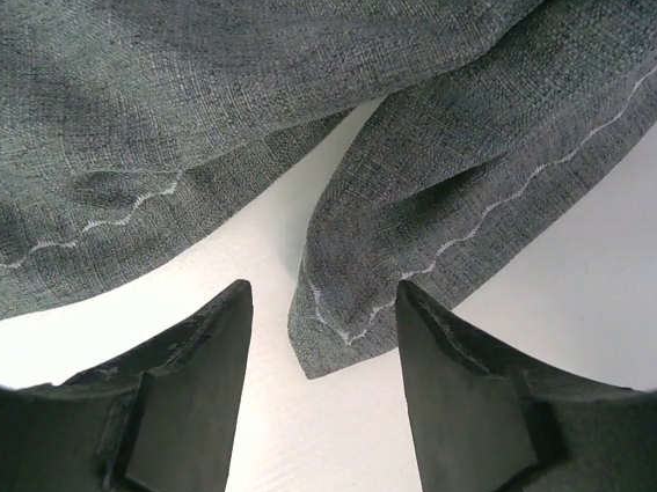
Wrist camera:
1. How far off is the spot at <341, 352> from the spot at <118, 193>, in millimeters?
100 mm
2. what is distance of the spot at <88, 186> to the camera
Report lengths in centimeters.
15.2 cm
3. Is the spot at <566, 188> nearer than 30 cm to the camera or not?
yes
